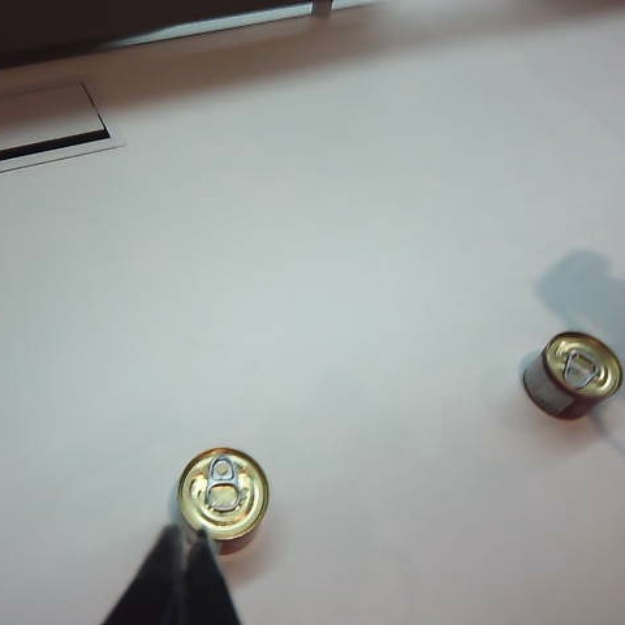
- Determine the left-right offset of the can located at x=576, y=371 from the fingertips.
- The left/right displacement of the can located at x=576, y=371 relative to the tool tip is 244 millimeters to the right.
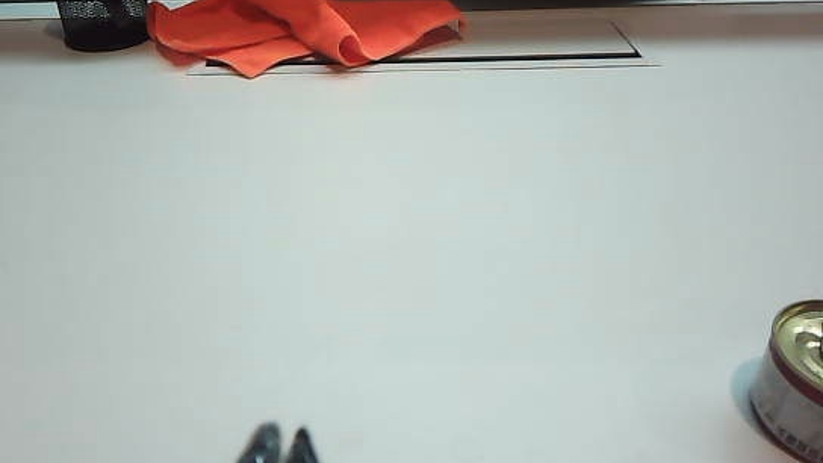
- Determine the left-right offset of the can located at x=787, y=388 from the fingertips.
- The left/right displacement of the can located at x=787, y=388 relative to the tool tip is 166 millimeters to the right.
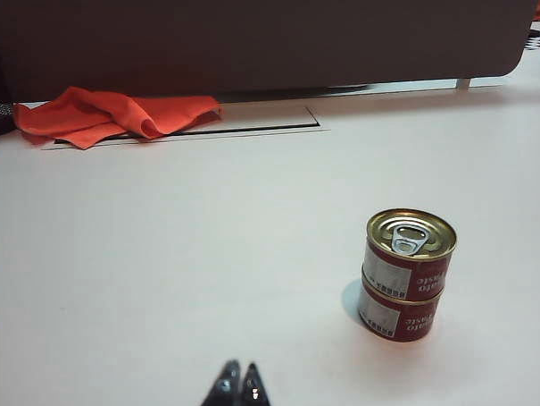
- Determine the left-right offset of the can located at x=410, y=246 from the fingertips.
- The left/right displacement of the can located at x=410, y=246 relative to the tool tip is 85 millimeters to the right.
